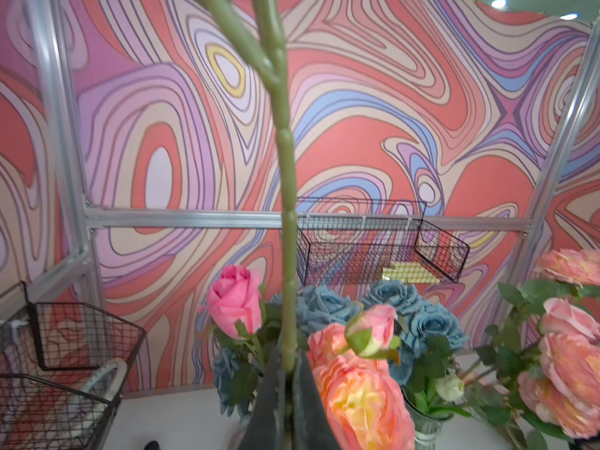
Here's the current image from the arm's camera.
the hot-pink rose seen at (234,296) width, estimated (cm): 4
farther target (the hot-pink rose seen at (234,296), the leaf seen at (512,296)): leaf
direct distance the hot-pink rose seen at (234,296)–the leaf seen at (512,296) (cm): 48
